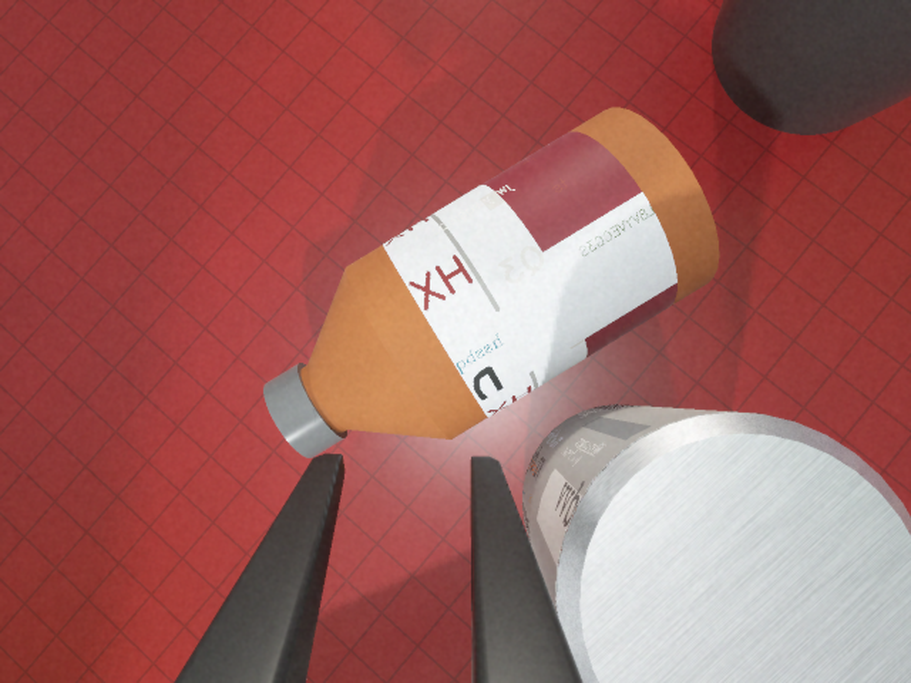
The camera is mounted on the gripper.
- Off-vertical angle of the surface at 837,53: 4°
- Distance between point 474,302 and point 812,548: 95 millimeters
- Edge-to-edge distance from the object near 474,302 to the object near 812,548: 17 millimeters
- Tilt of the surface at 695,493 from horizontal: 0°
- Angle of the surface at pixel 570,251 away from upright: 80°
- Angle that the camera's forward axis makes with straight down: 6°
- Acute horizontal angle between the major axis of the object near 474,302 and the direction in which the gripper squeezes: 32°
